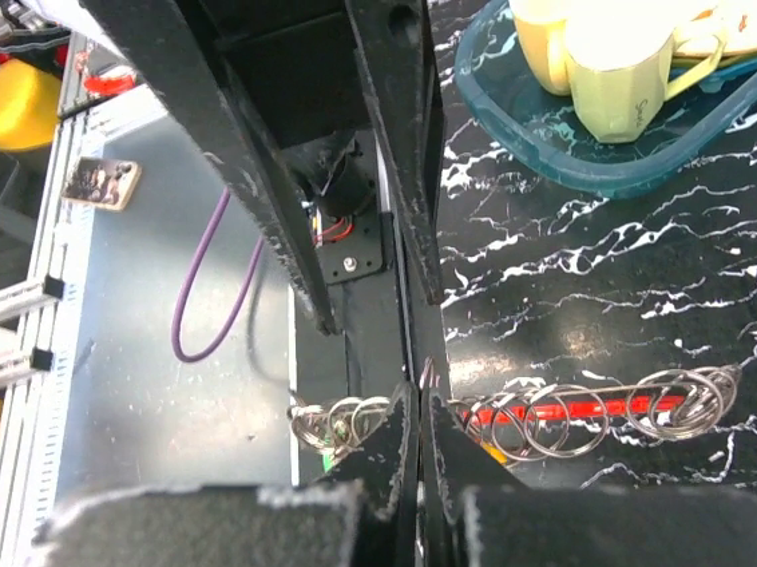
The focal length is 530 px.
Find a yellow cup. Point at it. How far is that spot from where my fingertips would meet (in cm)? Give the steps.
Where the fingertips would meet: pixel (420, 395), depth ≈ 14.9 cm
Yellow cup: pixel (618, 59), depth ≈ 39.0 cm
Forward = object depth - fingertip depth = 39.0 - 14.9 = 24.1 cm
Right of the fingertips ≈ 14.6 cm
Down from the fingertips ≈ -22.0 cm
Straight-line distance = sqrt(forward^2 + right^2 + down^2) = sqrt(24.1^2 + 14.6^2 + (-22.0)^2) = 35.7 cm
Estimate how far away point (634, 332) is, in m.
0.44
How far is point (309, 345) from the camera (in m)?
0.55
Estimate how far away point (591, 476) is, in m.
0.42
